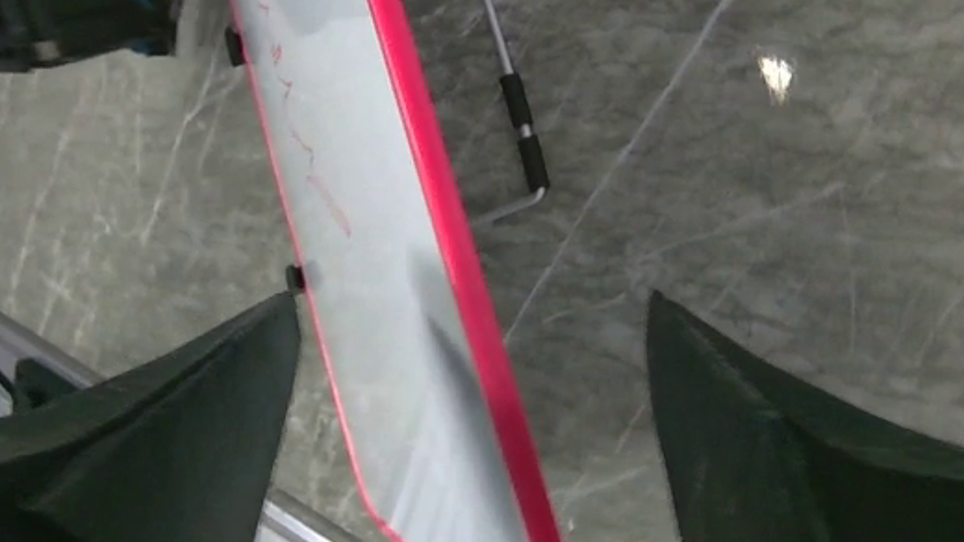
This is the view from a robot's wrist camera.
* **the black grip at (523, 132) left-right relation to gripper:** right
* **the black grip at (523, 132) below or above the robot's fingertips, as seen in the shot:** above
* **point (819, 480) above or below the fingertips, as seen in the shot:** below
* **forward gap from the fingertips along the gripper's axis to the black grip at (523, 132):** 185 millimeters
